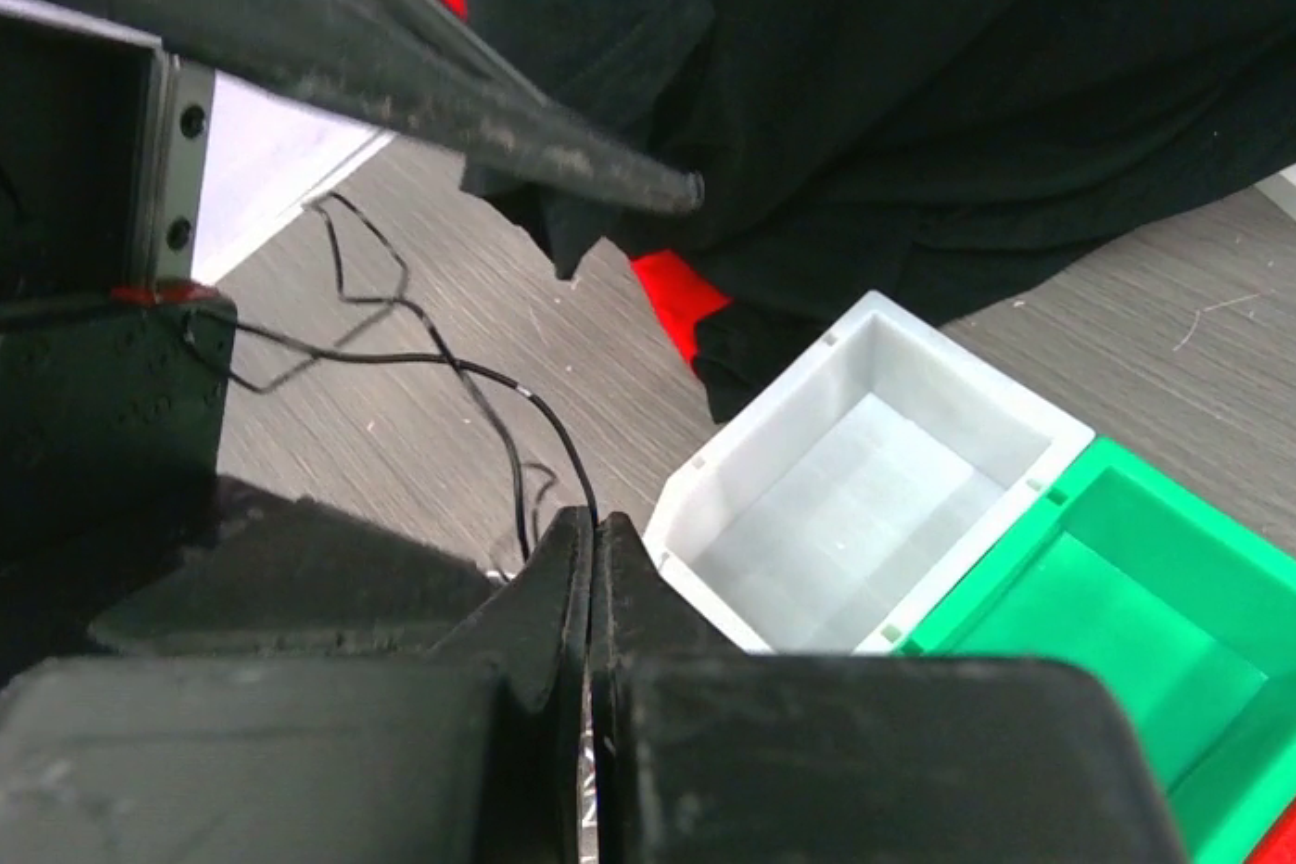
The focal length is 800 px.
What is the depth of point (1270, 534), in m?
0.371
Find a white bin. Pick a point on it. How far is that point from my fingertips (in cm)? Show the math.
Where the fingertips would meet: pixel (589, 526), depth ≈ 14.9 cm
White bin: pixel (848, 497), depth ≈ 42.8 cm
Ahead = object depth - fingertip depth = 42.8 - 14.9 = 27.9 cm
Right of the fingertips ≈ 13.3 cm
Down from the fingertips ≈ 1.9 cm
Distance = √(ahead² + right² + down²) = √(27.9² + 13.3² + 1.9²) = 31.0 cm
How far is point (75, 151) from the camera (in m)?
0.126
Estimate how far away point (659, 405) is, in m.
0.485
